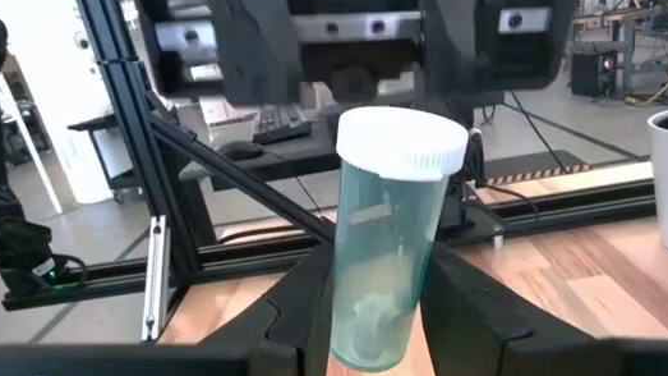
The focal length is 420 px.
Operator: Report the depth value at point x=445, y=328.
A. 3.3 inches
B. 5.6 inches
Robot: A
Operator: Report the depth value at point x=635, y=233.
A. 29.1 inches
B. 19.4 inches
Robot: B
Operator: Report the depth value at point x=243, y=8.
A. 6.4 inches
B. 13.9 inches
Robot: A
